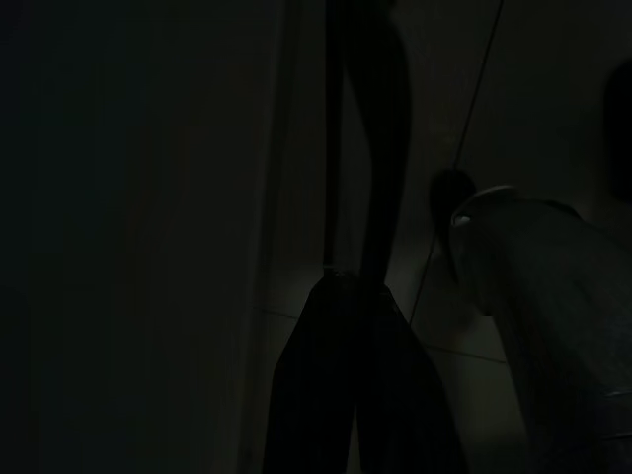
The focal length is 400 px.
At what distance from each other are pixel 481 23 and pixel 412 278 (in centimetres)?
37.4

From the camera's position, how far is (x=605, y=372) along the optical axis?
12.8cm

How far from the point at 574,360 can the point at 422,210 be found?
480 mm

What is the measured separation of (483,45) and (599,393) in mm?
538

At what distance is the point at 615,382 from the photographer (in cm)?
12.6

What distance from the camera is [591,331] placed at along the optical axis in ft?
0.455

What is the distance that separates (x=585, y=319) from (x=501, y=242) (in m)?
0.070

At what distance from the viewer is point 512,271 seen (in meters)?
0.186

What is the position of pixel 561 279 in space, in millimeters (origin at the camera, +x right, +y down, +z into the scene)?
(96, 18, 160)

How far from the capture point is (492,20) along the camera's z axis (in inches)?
21.17

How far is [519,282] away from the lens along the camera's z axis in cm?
17.6

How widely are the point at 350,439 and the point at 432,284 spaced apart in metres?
0.590

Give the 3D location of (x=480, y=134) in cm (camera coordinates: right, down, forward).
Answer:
(22.2, -14.1, 56.0)

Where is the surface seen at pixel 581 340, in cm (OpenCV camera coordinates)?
(9.0, 3.6, 13.8)

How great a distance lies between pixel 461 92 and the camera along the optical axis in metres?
0.559

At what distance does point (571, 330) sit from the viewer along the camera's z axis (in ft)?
0.466

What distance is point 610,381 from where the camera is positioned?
0.125 meters
